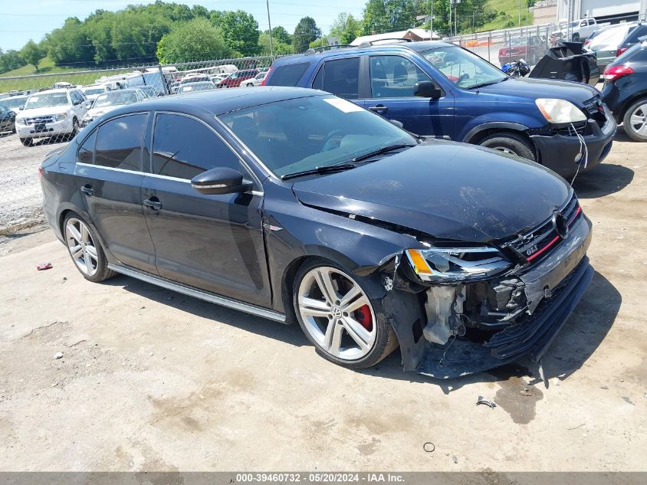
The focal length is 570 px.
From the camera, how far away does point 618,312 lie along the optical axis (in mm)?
3895

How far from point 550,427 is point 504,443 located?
0.27 meters

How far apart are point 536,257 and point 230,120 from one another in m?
2.35

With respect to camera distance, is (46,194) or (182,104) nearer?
(182,104)

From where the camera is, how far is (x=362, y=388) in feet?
11.3

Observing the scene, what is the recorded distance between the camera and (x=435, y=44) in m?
7.47

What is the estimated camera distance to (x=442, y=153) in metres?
4.23

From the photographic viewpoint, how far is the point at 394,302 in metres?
3.21

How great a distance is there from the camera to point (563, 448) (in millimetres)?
2736

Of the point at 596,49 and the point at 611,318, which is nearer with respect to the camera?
the point at 611,318

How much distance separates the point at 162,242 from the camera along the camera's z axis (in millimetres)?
4524

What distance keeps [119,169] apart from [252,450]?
9.41 feet

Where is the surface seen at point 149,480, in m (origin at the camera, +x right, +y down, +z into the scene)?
(-0.90, 1.23, 2.92)

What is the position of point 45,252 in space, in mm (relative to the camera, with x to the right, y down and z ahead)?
(-3425, 123, 6979)

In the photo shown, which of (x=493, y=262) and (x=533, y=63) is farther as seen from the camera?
(x=533, y=63)

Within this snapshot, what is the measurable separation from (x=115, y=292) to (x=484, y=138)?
14.6 feet

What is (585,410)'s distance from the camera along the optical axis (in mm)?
2985

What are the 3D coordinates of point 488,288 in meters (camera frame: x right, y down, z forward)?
(0.91, 0.25, 3.11)

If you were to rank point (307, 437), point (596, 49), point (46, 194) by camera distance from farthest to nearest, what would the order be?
point (596, 49) → point (46, 194) → point (307, 437)

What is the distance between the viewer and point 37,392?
3.92 meters

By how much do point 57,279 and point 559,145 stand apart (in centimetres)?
559

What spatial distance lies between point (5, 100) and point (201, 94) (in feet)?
94.6

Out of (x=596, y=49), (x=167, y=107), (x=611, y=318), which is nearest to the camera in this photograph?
(x=611, y=318)
